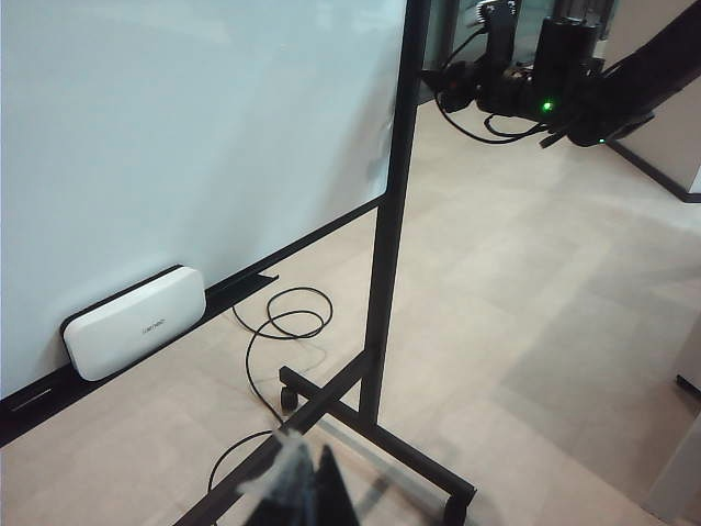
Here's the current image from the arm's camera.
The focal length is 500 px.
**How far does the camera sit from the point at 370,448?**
118.8 cm

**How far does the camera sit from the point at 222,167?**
50.0 cm

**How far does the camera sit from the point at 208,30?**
43.2 cm

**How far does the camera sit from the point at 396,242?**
85.7 cm

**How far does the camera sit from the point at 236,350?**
145.3 cm

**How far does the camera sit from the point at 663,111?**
256.3 cm

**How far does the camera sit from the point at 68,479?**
110.2 cm

